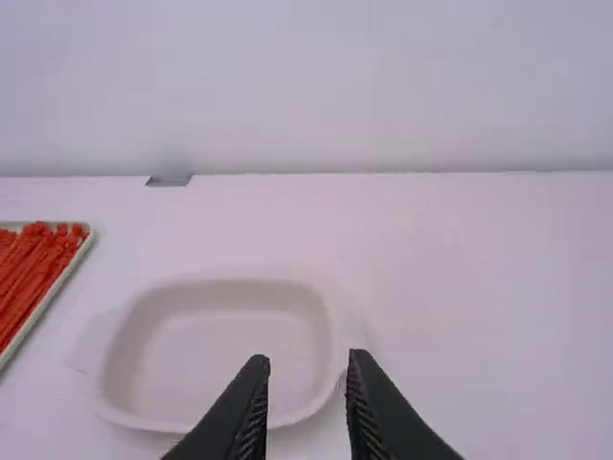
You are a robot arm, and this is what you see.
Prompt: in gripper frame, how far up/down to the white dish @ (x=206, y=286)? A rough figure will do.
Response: 13 cm down.

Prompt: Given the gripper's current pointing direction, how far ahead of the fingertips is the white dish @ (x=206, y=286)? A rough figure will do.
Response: 23 cm.

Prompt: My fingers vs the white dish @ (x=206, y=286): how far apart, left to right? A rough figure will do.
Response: 10 cm left.

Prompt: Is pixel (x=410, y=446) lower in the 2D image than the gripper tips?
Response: Yes.

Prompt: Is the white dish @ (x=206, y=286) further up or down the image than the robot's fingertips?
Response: Up.

